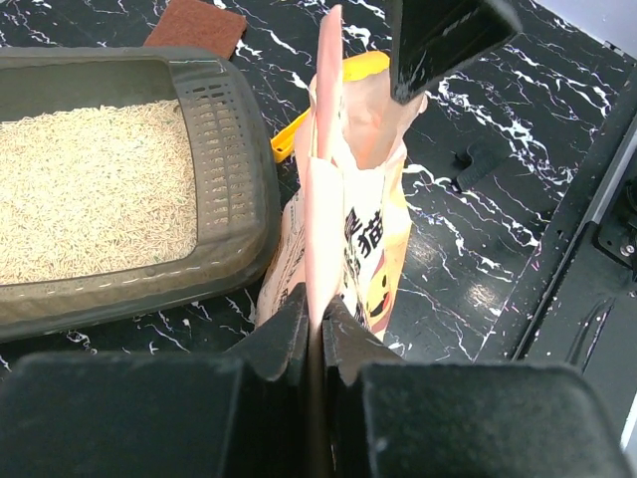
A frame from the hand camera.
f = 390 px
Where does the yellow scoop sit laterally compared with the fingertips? Right: 56 mm
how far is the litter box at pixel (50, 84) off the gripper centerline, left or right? Left: 268 mm
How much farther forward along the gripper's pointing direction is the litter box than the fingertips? 284 mm
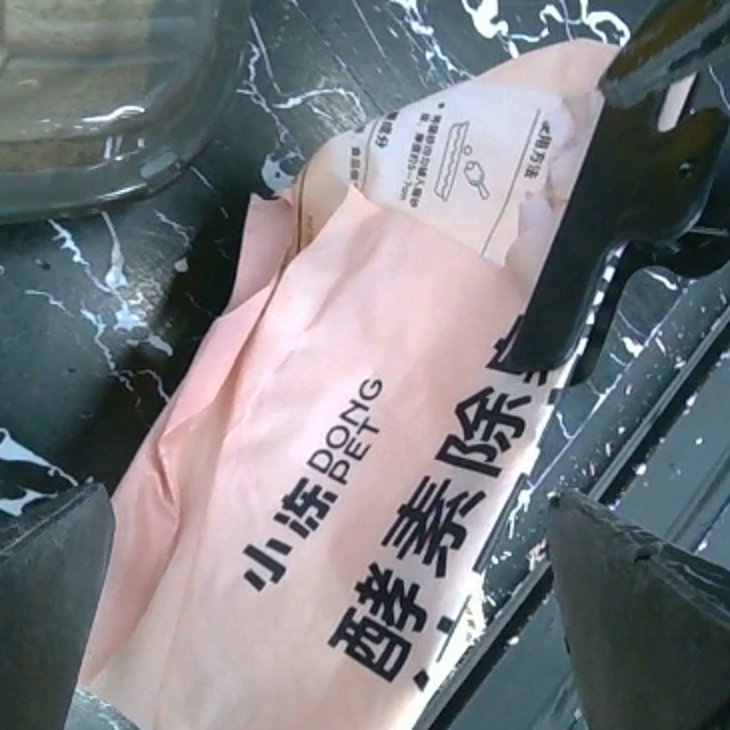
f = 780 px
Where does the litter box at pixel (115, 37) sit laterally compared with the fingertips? Left: 60 mm
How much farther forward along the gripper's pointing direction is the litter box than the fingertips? 136 mm
